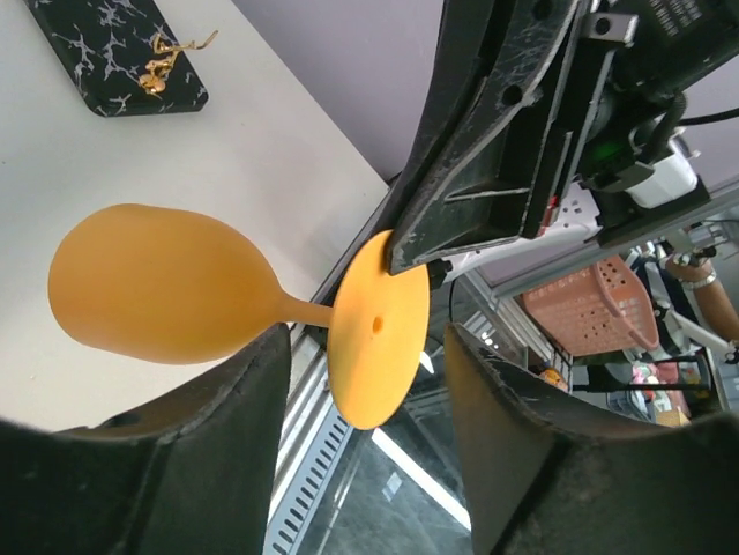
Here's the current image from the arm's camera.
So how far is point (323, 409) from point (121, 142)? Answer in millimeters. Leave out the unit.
357
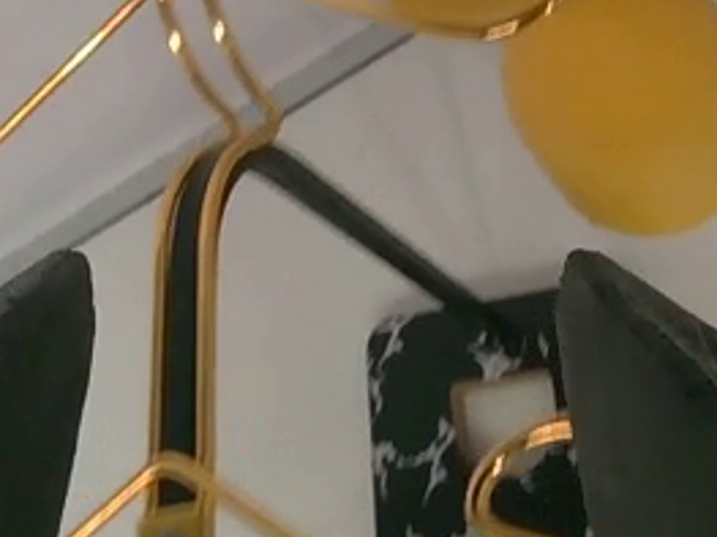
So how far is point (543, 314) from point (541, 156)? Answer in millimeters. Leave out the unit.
183
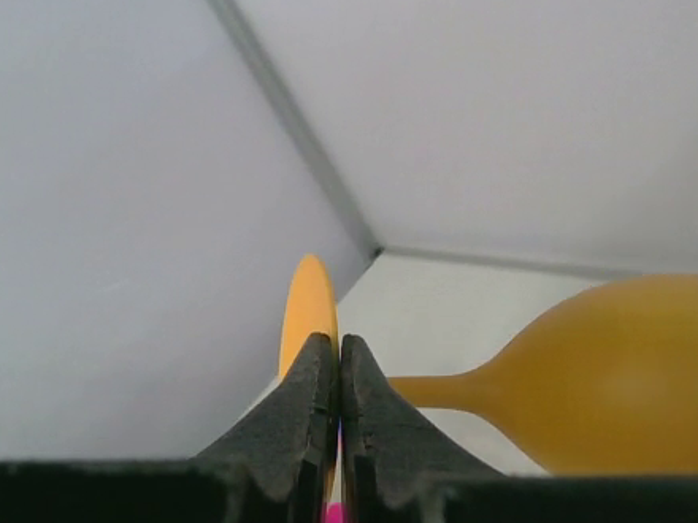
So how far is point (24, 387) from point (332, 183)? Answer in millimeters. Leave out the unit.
579
